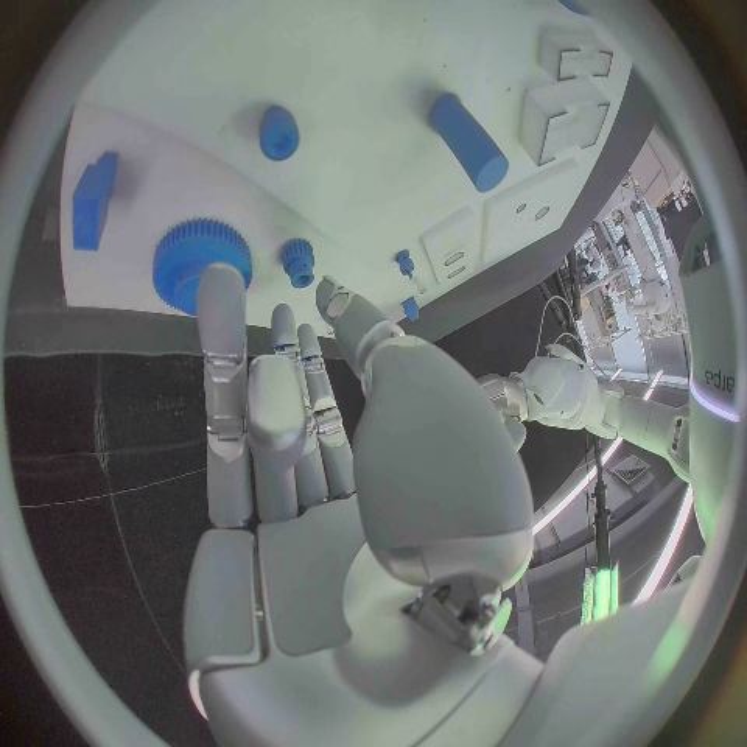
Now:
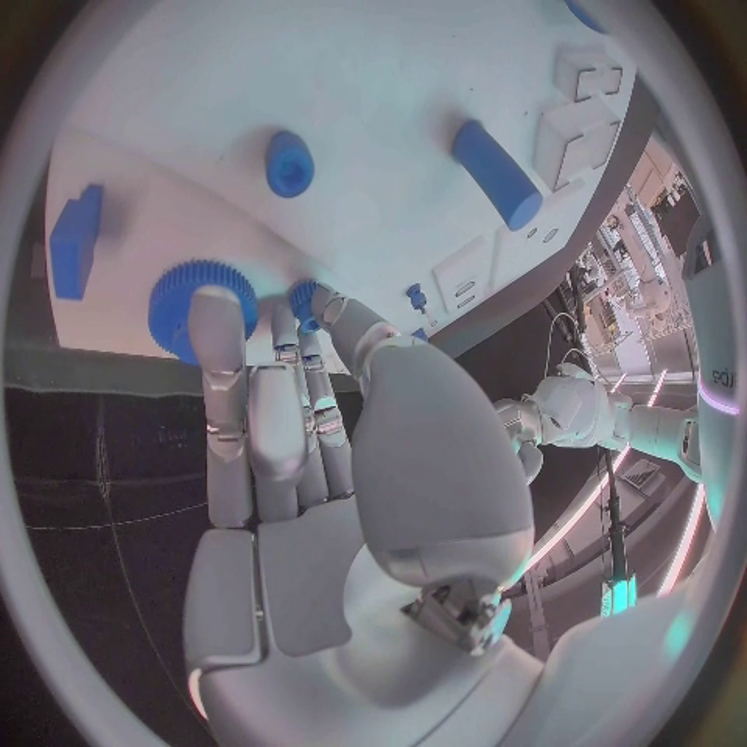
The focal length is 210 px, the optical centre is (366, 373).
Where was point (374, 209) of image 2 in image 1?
[357, 173]
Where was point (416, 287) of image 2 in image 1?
[404, 253]
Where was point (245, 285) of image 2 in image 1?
[240, 242]
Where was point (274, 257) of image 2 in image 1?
[268, 217]
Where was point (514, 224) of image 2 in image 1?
[480, 186]
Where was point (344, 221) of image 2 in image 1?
[330, 184]
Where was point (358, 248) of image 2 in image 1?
[344, 209]
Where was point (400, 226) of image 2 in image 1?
[384, 190]
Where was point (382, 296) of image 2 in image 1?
[370, 259]
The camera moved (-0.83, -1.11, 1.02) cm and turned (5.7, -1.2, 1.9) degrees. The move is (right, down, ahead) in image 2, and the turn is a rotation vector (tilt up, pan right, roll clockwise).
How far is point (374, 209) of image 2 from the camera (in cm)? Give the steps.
Match in image 1: (357, 173)
Lens distortion: too large to triangulate
Depth ≈ 8.3 cm
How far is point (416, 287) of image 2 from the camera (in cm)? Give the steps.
Match in image 1: (404, 253)
Lens distortion: too large to triangulate
Depth ≈ 17.8 cm
